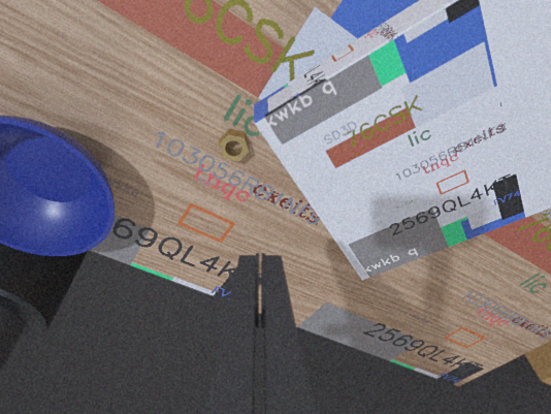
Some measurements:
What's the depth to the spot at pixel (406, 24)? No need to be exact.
0.17 m.
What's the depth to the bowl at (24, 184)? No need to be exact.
0.23 m.
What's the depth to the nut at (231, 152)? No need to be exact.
0.22 m.
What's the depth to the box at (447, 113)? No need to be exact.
0.19 m.
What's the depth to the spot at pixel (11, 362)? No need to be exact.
2.06 m.
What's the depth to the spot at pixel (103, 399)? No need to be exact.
2.38 m.
